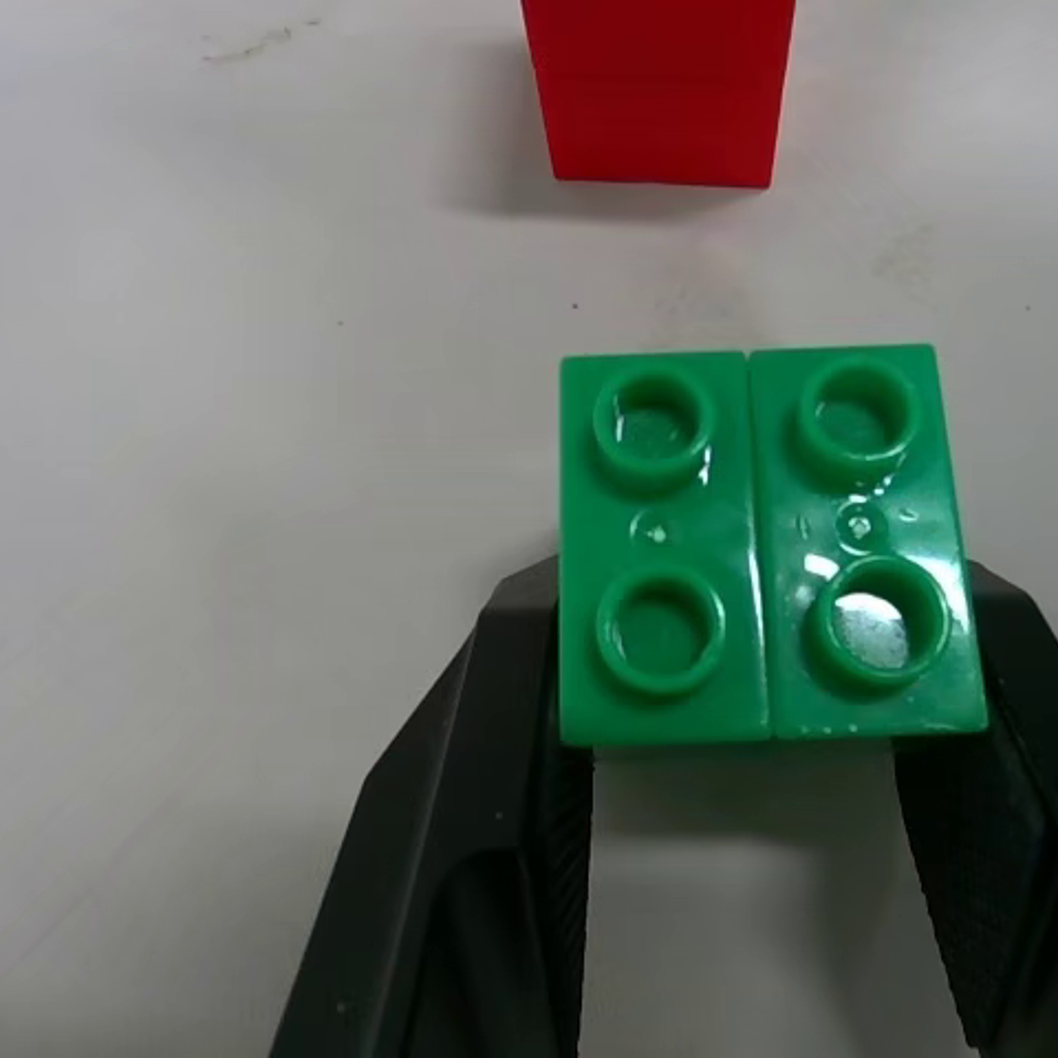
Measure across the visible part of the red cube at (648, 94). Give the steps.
True span ≈ 2.9 cm
Edge pixels: (538, 94), (781, 94)
Apparent span = 781 - 538 = 243 px
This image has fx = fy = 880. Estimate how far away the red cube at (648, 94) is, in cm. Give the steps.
Depth = focal length * true span / apparent span = 880 * 2.9 / 243 = 10.5 cm
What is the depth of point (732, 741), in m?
0.069
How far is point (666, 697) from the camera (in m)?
0.069
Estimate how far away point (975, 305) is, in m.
0.114
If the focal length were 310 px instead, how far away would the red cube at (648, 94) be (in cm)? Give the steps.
Depth = focal length * true span / apparent span = 310 * 2.9 / 243 = 3.7 cm
